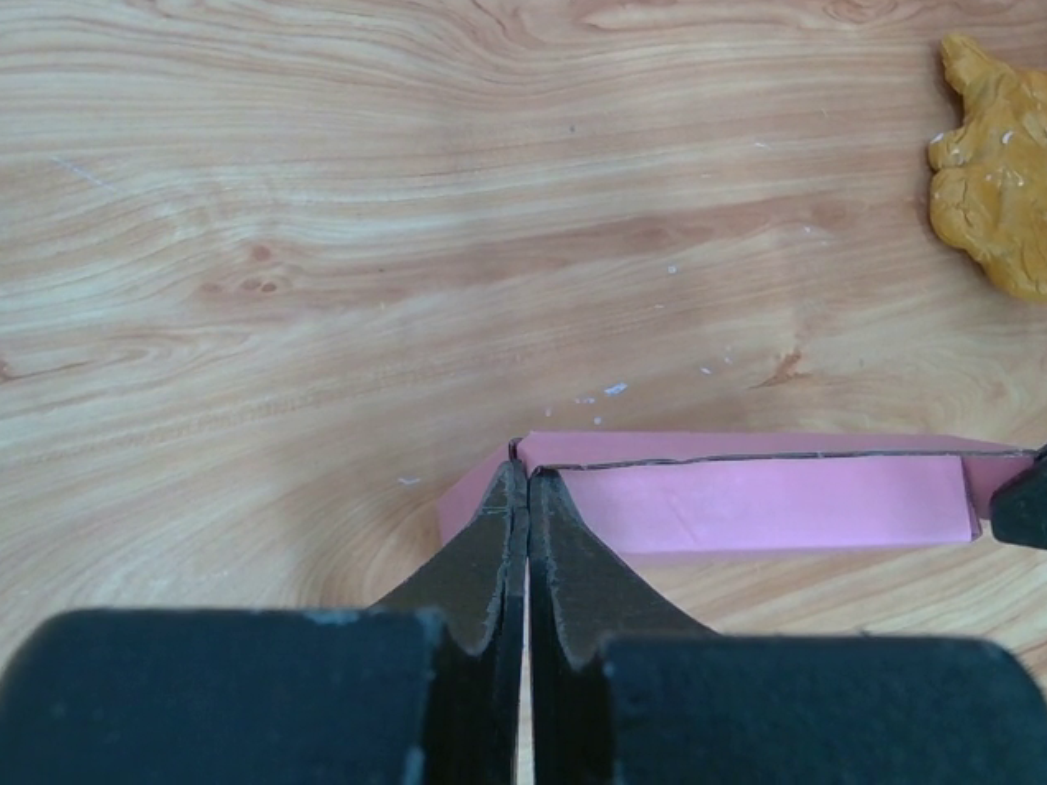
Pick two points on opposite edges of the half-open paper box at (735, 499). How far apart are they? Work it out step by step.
Real size ≈ 2.8 cm
Edge pixels: (735, 554), (736, 434)
Size in the image = √((736 - 735)² + (554 - 434)²) = 120 px
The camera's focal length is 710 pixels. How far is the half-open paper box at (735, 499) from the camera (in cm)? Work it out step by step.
Distance = focal length · real size / size in the image = 710 · 2.8 / 120 = 16.6 cm
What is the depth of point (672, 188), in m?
0.28
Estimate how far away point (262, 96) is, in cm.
23.3
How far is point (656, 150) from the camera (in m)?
0.28
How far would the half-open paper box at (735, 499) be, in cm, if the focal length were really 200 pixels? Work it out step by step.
Distance = focal length · real size / size in the image = 200 · 2.8 / 120 = 4.7 cm
